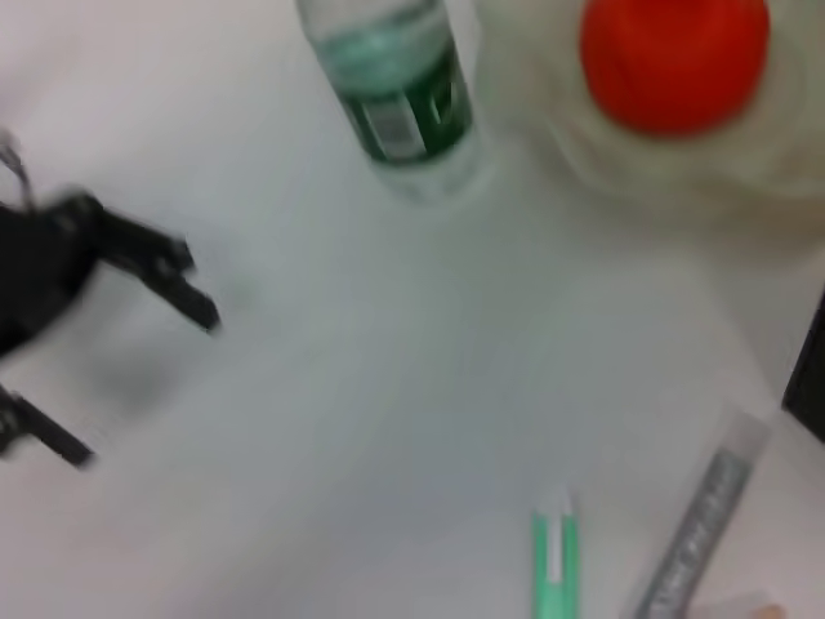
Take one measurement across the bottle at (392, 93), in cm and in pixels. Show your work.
Actual size ≈ 5.5 cm
Endpoints: (342, 106), (463, 75)
Apparent size = √((463 − 342)² + (106 − 75)²) = 125 px
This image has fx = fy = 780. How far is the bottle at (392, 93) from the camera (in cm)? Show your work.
Depth = focal length × actual size / apparent size = 780 × 5.5 / 125 = 34.3 cm
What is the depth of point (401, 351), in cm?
34.5
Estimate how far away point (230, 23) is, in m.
0.48
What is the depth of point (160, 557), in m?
0.33
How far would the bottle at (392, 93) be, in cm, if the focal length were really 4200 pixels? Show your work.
Depth = focal length × actual size / apparent size = 4200 × 5.5 / 125 = 184.8 cm
